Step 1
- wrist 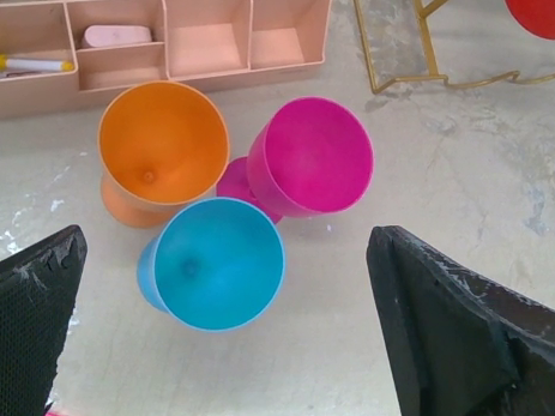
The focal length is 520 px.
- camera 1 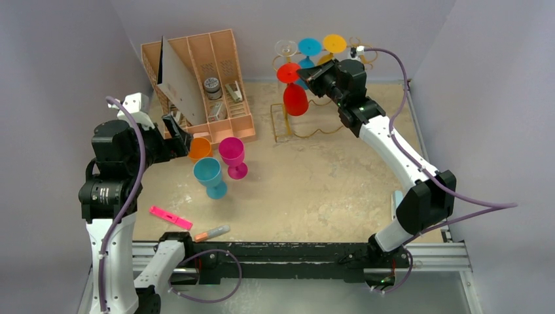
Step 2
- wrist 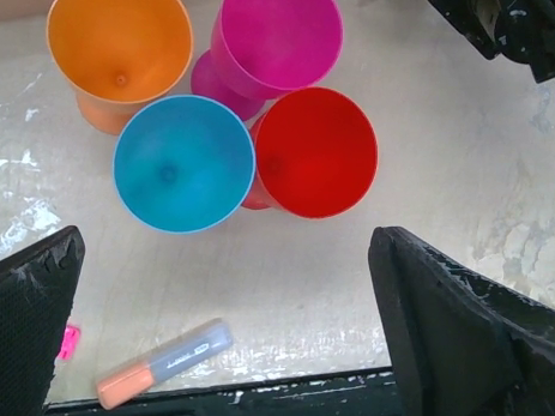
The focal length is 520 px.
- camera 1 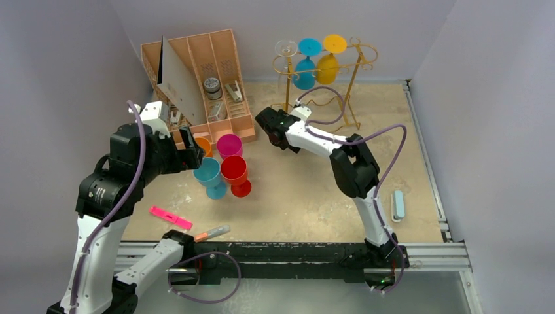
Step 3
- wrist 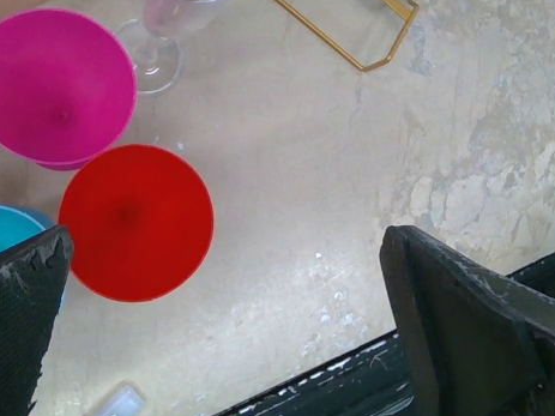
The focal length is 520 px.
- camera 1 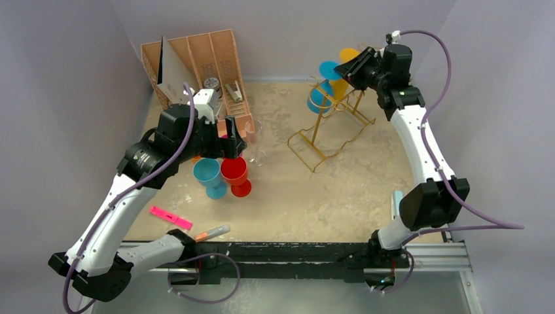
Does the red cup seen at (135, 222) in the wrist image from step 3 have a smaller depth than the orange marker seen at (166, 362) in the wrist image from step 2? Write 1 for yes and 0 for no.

1

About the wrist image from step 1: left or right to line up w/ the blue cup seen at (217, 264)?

Left

